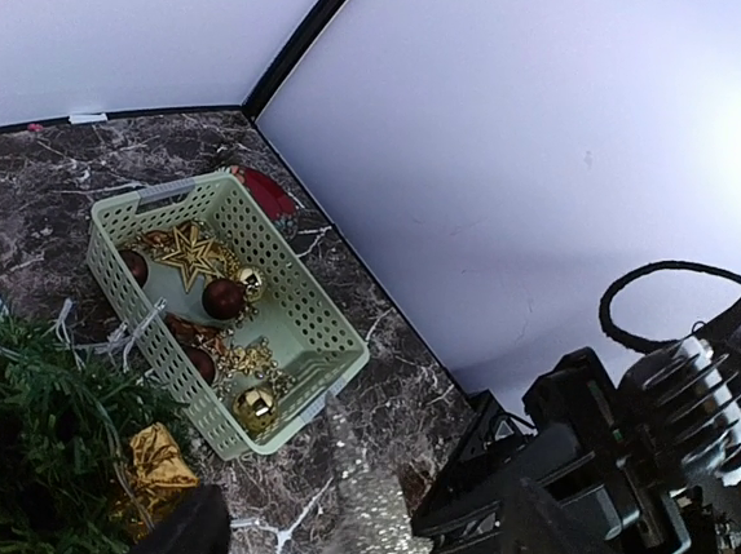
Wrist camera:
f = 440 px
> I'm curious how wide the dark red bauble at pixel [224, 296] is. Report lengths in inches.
Just about 1.9 inches.
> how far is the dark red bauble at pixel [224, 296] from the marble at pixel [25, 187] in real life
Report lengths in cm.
Around 28.2 centimeters, point to point.
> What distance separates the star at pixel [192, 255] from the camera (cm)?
It's about 52.5 centimeters away.
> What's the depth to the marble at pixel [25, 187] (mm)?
418 millimeters, roughly.
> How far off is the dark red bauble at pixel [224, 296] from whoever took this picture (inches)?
Close to 19.0 inches.
